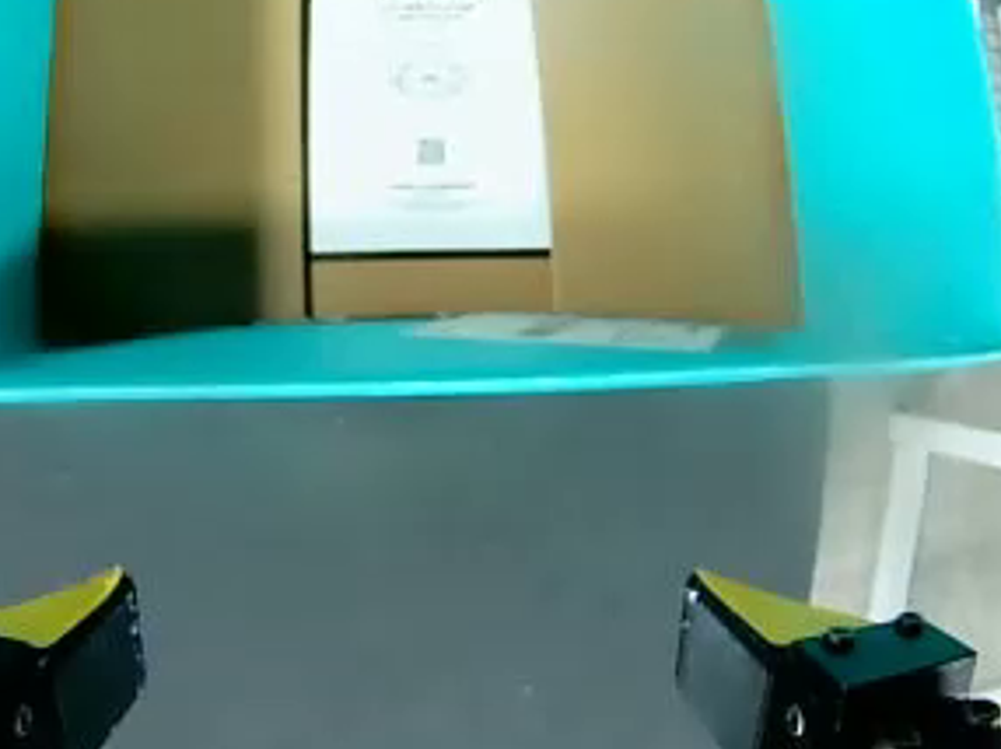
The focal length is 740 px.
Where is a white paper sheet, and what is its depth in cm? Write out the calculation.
Location: (421, 96)
Edge pixels: (309, 102), (536, 95)
Span in pixels = √((536 - 309)² + (102 - 95)²) = 227 px
True span ≈ 11.1 cm
Distance from the camera = focal length · true span / span in pixels = 740 · 11.1 / 227 = 36.2 cm
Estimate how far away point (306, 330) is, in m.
0.322
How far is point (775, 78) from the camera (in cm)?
34.5
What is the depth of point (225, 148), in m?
0.345
